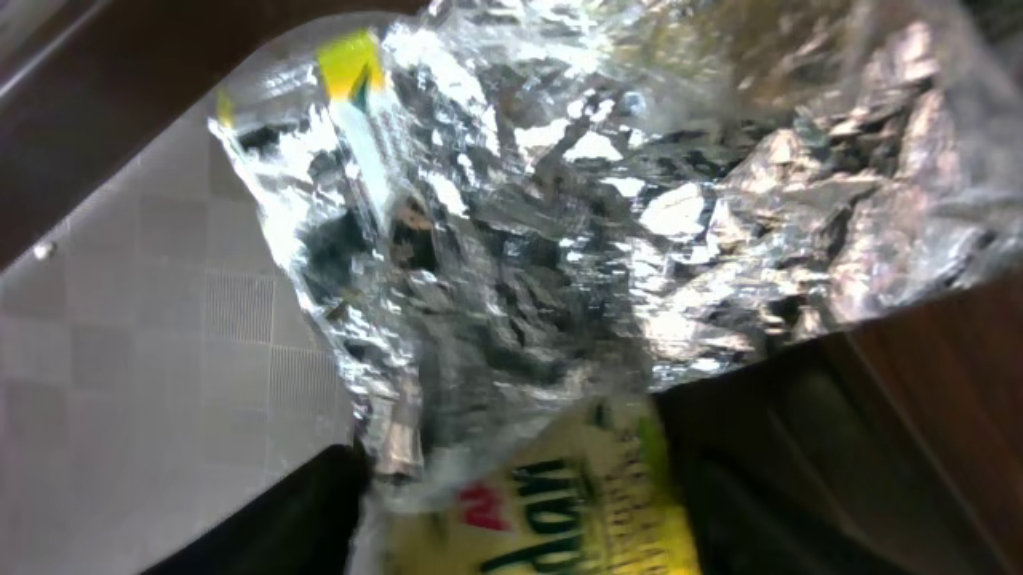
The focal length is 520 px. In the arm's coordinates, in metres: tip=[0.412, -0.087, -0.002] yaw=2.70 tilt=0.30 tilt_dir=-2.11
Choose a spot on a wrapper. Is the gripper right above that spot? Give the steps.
Wrapper: at (598, 194)
Where the gripper would land: (510, 468)
Error right in the picture ≈ 0.014 m
Error up in the picture ≈ 0.051 m
Picture right, in the arm's axes = (cos(yaw), sin(yaw)) = (cos(2.70), sin(2.70)) = (-0.904, 0.427)
Picture up, in the arm's axes = (-sin(yaw), cos(yaw)) = (-0.427, -0.904)
Move = error right × picture right + error up × picture up = 0.014 × (-0.904, 0.427) + 0.051 × (-0.427, -0.904) = (-0.034, -0.040) m
Goal = tip + move = (0.412, -0.087) + (-0.034, -0.040) = (0.378, -0.127) m
Length of the move = √((-0.034)² + (-0.040)²) = 0.052 m
Lined up (within 0.02 m)? 0.052 ≥ 0.02, so no
